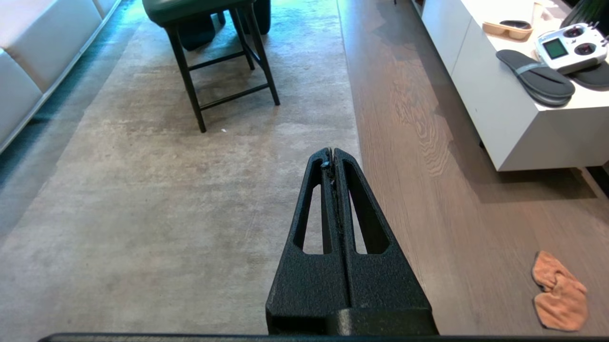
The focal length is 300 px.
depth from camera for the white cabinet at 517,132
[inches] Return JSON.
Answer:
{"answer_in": 39.4}
